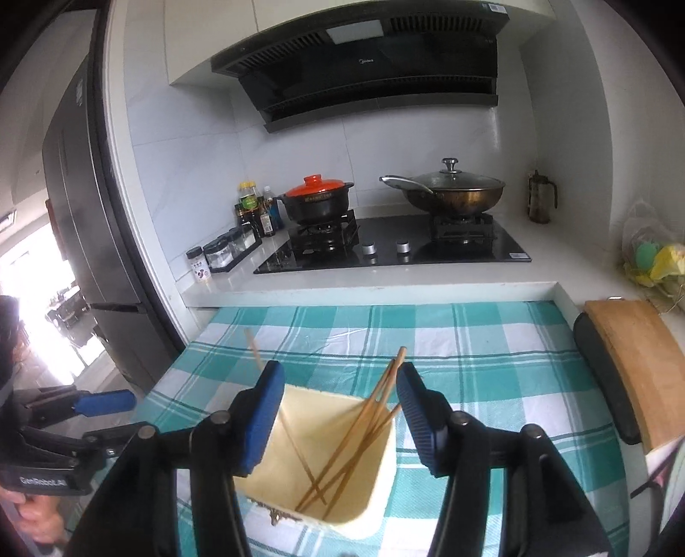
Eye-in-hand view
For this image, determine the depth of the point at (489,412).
30.5 cm
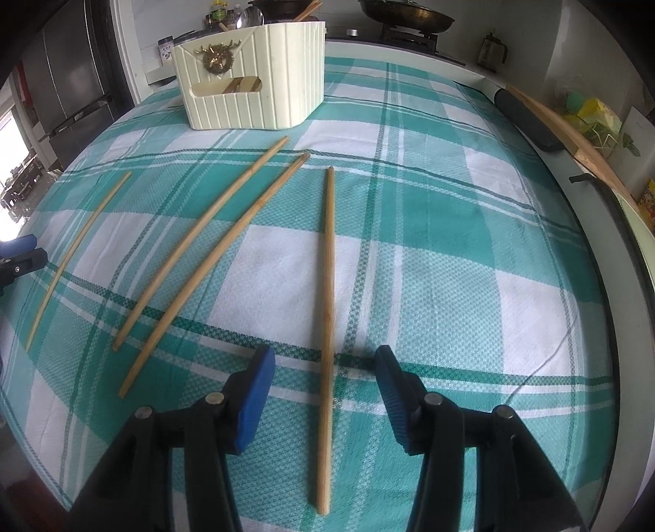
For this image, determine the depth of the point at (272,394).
11.4 cm
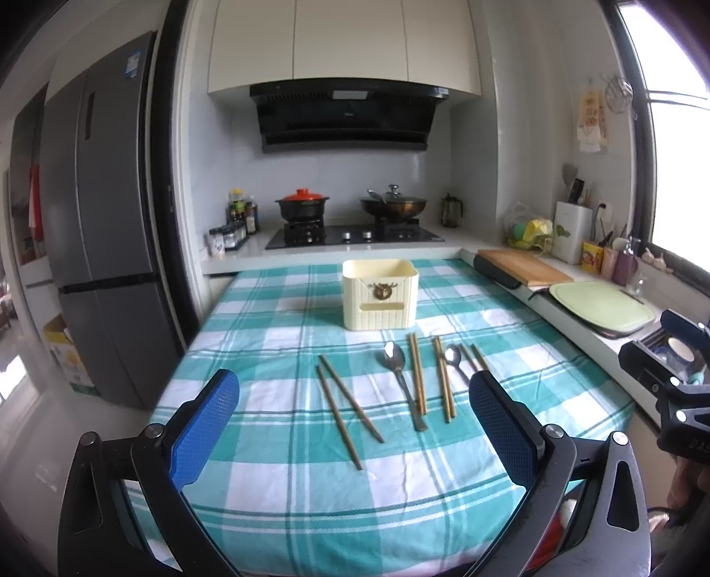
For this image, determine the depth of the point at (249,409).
38.8 cm
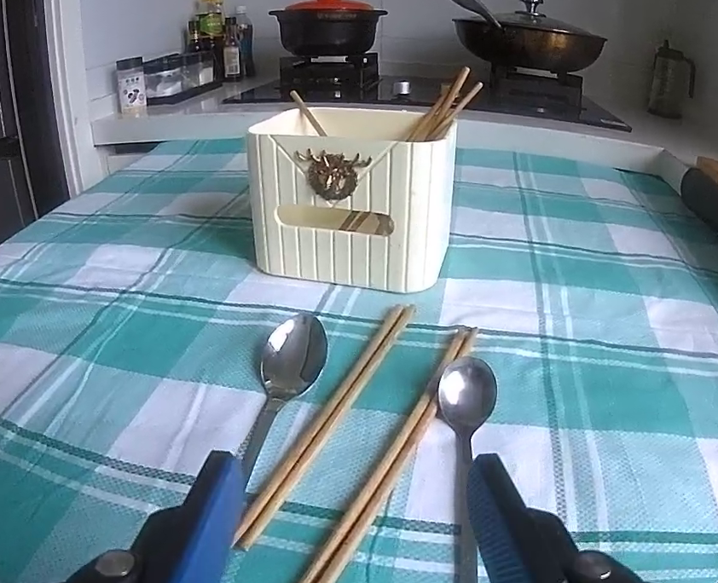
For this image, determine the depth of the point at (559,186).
68.3 cm
